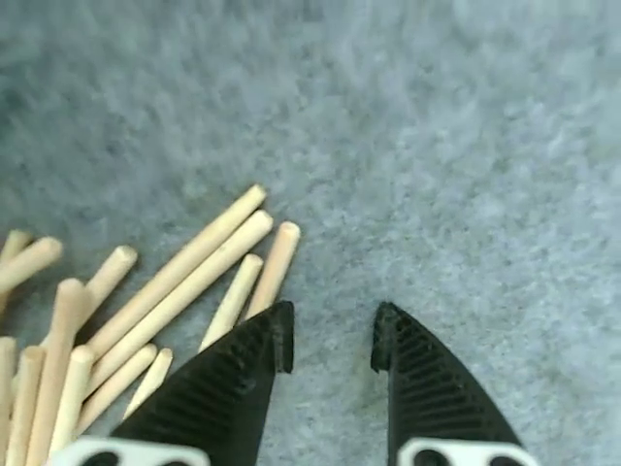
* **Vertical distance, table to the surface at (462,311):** 0.0 centimeters.
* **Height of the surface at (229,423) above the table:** 4.0 centimeters.
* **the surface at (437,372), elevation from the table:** 2.5 centimeters.
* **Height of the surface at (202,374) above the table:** 3.0 centimeters.
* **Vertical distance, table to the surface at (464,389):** 3.0 centimeters.
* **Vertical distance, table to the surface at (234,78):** 0.0 centimeters.
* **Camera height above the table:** 9.9 centimeters.
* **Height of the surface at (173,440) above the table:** 4.5 centimeters.
